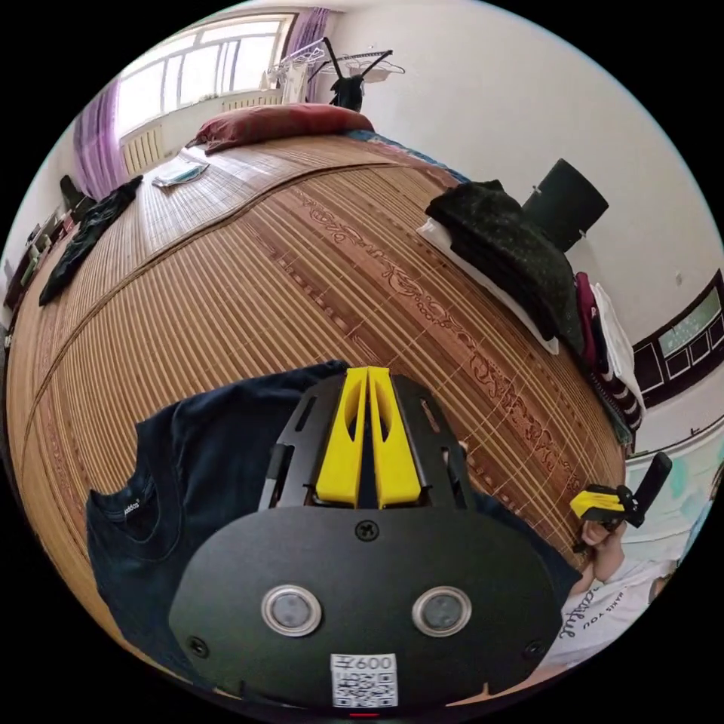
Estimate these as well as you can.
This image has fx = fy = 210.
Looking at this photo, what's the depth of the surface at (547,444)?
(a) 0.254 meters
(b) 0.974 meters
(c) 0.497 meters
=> (a)
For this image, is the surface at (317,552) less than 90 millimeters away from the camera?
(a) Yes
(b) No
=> (a)
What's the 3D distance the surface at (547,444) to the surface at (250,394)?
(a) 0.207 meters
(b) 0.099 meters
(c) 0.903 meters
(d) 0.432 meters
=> (d)
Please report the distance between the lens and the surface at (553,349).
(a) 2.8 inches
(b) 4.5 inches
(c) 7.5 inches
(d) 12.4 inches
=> (d)
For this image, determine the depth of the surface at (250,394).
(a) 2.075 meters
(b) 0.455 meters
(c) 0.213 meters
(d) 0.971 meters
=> (c)
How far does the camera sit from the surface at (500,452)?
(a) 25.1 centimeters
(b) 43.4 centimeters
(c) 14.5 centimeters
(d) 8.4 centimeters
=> (a)
